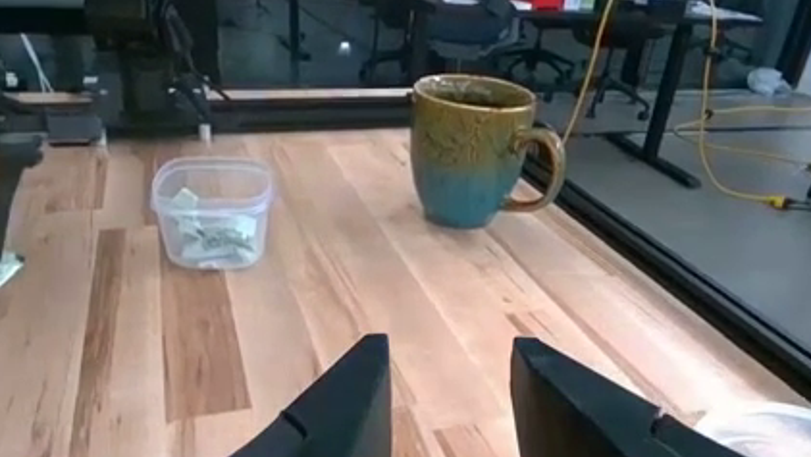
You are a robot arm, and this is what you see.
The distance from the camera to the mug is 18.9 inches.
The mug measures 4.8 inches across.
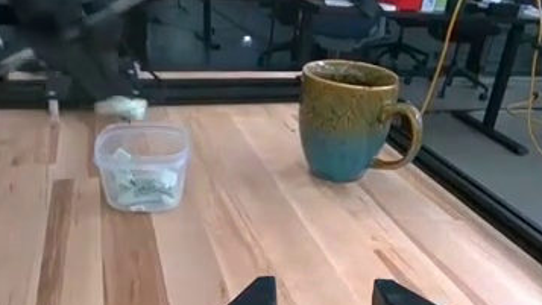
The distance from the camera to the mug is 18.9 inches.
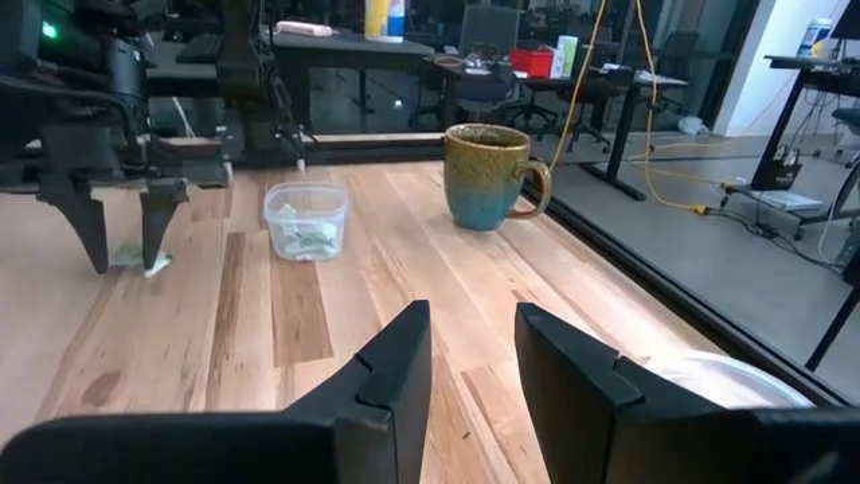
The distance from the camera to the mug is 18.9 inches.
